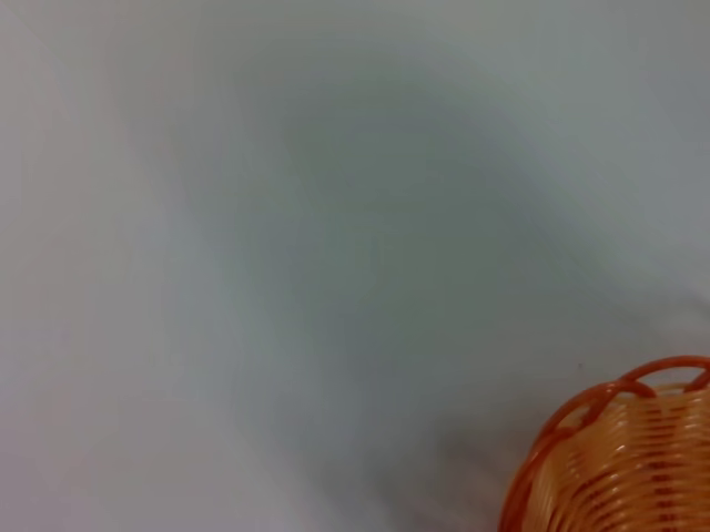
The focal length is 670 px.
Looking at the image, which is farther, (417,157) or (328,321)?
(417,157)

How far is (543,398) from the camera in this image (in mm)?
223

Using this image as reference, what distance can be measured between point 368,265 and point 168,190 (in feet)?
0.241

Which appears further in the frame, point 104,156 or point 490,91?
point 490,91

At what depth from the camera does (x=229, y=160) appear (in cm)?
24.0

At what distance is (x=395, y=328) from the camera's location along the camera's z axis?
224mm

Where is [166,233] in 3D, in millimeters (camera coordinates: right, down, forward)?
(-60, -12, 226)

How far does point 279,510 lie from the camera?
197 mm

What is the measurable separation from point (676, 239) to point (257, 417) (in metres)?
0.168

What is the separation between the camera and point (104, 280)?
21.6 cm

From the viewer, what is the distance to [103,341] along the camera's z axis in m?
0.209

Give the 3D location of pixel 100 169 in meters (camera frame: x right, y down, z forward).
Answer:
(-0.084, -0.034, 0.232)

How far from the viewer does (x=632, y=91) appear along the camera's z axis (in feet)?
0.926

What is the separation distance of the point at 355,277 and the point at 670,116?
6.06 inches

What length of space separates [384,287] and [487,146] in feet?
0.242

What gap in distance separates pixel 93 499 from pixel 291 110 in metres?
0.147

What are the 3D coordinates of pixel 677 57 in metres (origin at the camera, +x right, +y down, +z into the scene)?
(0.142, -0.092, 0.294)

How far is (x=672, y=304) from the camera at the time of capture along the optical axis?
0.245m

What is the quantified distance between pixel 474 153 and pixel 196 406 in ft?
0.450

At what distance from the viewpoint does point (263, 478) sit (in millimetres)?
200
